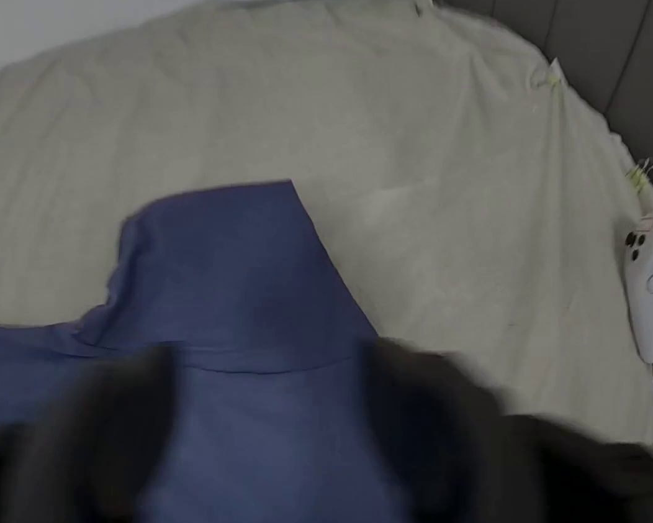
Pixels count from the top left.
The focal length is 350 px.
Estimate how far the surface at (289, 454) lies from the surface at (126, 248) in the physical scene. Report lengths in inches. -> 8.3 inches
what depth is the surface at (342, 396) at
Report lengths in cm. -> 23.0 centimeters
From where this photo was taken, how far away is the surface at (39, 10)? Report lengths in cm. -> 55.5 centimeters
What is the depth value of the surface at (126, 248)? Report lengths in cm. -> 27.4 centimeters
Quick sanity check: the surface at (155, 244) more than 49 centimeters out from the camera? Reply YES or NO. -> NO
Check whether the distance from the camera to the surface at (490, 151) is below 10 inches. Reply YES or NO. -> NO
